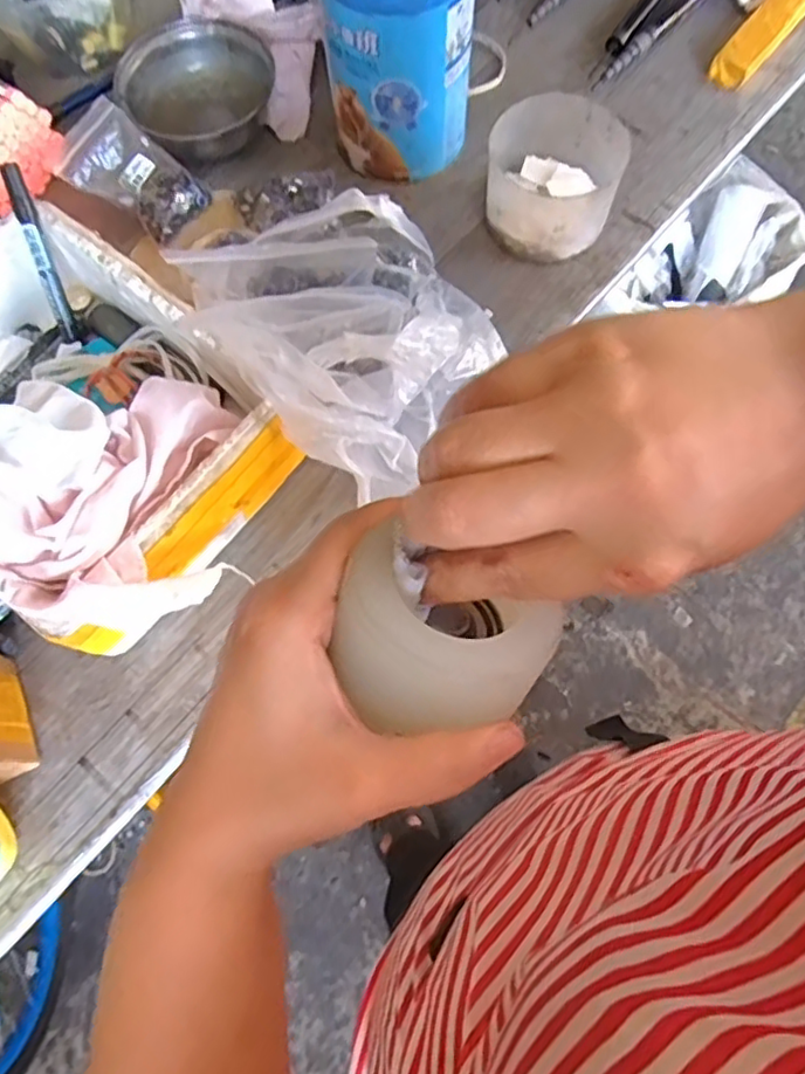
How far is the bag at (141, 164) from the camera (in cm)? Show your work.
Edge pixels: (72, 126), (186, 225)
Real span ≈ 13.6 cm
Span in the image = √((186 - 72)² + (225 - 126)²) = 151 px
Focal length ≈ 690 px
Distance from the camera = focal length × real span / span in the image = 690 × 13.6 / 151 = 62.1 cm
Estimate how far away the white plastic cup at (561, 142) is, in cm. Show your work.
Edge pixels: (555, 91), (555, 263)
Real span ≈ 15.1 cm
Span in the image = 263 - 91 = 172 px
Distance from the camera = focal length × real span / span in the image = 690 × 15.1 / 172 = 60.6 cm
